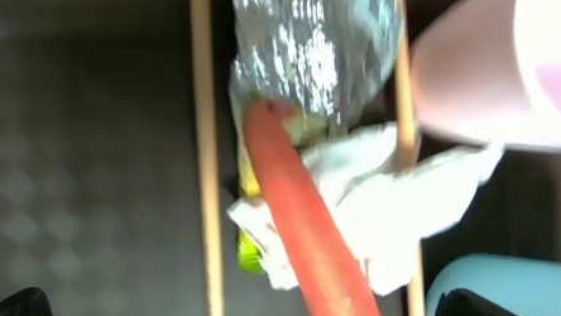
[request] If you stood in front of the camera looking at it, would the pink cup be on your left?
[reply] yes
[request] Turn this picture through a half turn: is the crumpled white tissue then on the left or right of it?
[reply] left
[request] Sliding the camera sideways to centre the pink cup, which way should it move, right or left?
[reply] right
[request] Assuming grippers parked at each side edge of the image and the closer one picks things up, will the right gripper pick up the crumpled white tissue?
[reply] yes
